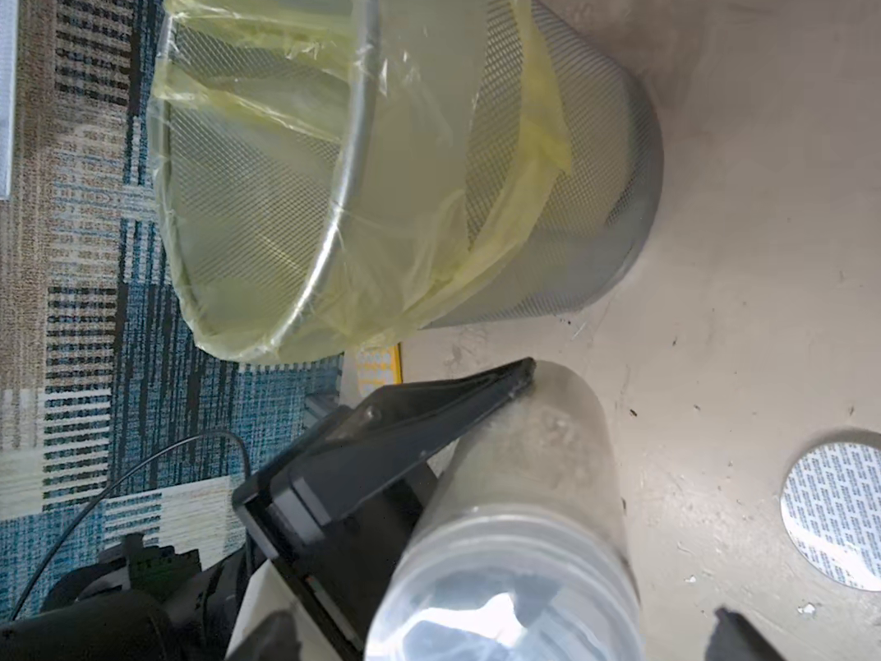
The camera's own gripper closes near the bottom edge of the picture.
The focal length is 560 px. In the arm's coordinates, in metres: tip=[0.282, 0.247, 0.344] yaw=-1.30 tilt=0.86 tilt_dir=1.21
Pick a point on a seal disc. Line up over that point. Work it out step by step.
Seal disc: at (860, 511)
Where the gripper would land: (556, 621)
Offset right in the image: about -0.011 m (measured in the arm's xy plane; from this camera angle, the point appears right of the landing spot)
Offset up in the image: about -0.049 m (measured in the arm's xy plane; from this camera angle, the point appears above the landing spot)
Image right, in the arm's axes = (cos(yaw), sin(yaw)) = (cos(-1.30), sin(-1.30)) = (0.267, -0.964)
Image up, in the arm's axes = (-sin(yaw), cos(yaw)) = (0.964, 0.267)
Move = offset right * image right + offset up * image up = -0.011 * (0.267, -0.964) + (-0.049) * (0.964, 0.267) = (-0.050, -0.002) m
Target = tip + move = (0.282, 0.247) + (-0.050, -0.002) = (0.232, 0.245) m
Distance to move = sqrt((-0.050)^2 + (-0.002)^2) = 0.050 m
Lined up already (within 0.02 m)? 0.050 >= 0.02, so no
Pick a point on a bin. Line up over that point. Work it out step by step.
Bin: at (578, 203)
Where the gripper would land: (556, 621)
Offset right in the image: about -0.148 m (measured in the arm's xy plane; from this camera angle, the point appears right of the landing spot)
Offset up in the image: about 0.129 m
Image right, in the arm's axes = (cos(yaw), sin(yaw)) = (cos(-1.30), sin(-1.30)) = (0.267, -0.964)
Image up, in the arm's axes = (-sin(yaw), cos(yaw)) = (0.964, 0.267)
Move = offset right * image right + offset up * image up = -0.148 * (0.267, -0.964) + 0.129 * (0.964, 0.267) = (0.085, 0.177) m
Target = tip + move = (0.282, 0.247) + (0.085, 0.177) = (0.367, 0.424) m
Distance to move = sqrt(0.085^2 + 0.177^2) = 0.196 m
Lined up already (within 0.02 m)? 0.196 >= 0.02, so no
